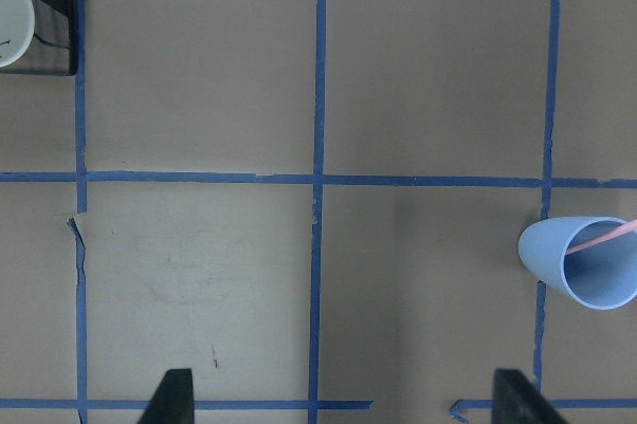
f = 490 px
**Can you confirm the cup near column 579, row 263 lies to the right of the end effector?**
Yes

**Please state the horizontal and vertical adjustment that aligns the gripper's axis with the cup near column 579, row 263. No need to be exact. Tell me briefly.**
Move the gripper 27 centimetres right and 4 centimetres down.

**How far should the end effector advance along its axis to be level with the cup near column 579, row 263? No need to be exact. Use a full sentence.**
The forward distance from the fingertips along the gripper's pointing direction to the cup near column 579, row 263 is 34 centimetres.

